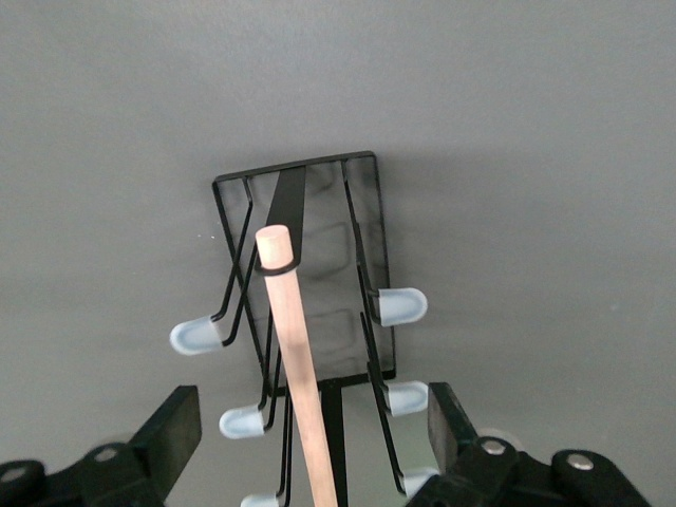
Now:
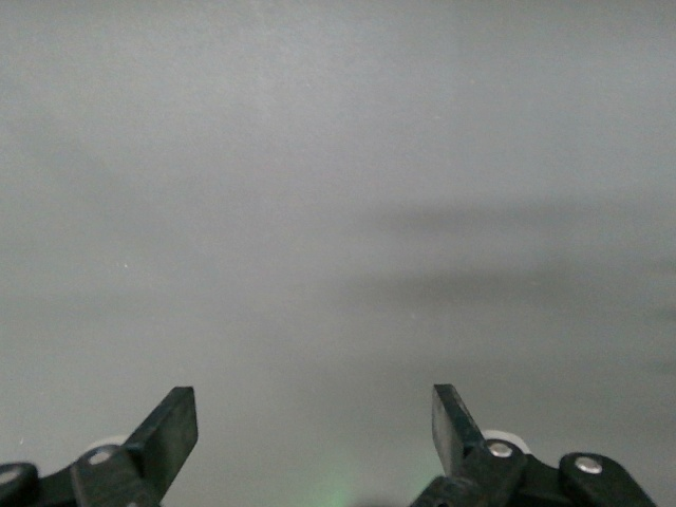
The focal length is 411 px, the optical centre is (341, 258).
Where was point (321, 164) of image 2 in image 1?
[553, 87]
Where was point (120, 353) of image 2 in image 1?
[191, 364]
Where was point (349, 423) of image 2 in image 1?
hidden
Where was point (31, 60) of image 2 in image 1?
out of view
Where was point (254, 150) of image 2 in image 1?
[455, 57]
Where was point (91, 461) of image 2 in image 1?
on the gripper
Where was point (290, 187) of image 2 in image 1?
[499, 122]
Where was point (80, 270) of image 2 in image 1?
[136, 245]
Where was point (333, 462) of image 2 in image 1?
hidden
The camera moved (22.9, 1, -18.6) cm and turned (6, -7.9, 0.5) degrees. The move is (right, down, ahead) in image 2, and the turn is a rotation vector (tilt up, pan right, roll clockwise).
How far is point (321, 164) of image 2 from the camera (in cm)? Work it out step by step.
In image 1: (553, 87)
Lens distortion: small
Without the rotation = (553, 87) rotated by (-6, 7.9, -0.5) degrees = (619, 121)
Shift in x = 619 - 321 = 298 px
Pixels from centre = 619 - 341 = 278 px
Depth = (focal length * move right - pixels from centre * move ahead) / shift = (411 * 22.9 - 278 * (-18.6)) / 298 = (9411.9 - (-5170.8)) / 298 = 14582.7 / 298 = 48.9 cm
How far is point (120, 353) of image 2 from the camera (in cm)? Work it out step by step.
In image 1: (191, 364)
Lens distortion: small
Without the rotation = (191, 364) rotated by (-6, 7.9, -0.5) degrees = (250, 407)
Shift in x = 250 - 120 = 130 px
Pixels from centre = 250 - 341 = -91 px
Depth = (focal length * move right - pixels from centre * move ahead) / shift = (411 * 22.9 - (-91) * (-18.6)) / 130 = (9411.9 - 1692.6) / 130 = 7719.3 / 130 = 59.4 cm
